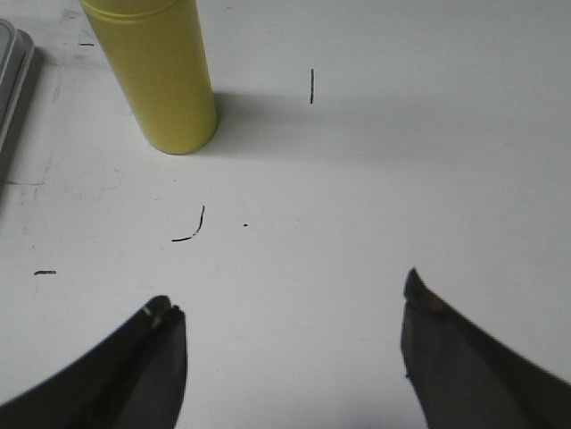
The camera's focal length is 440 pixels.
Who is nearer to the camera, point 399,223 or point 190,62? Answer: point 190,62
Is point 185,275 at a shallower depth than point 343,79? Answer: yes
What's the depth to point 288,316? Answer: 30.9 cm
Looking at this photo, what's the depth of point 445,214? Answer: 34.5 cm
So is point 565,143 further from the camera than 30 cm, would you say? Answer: yes
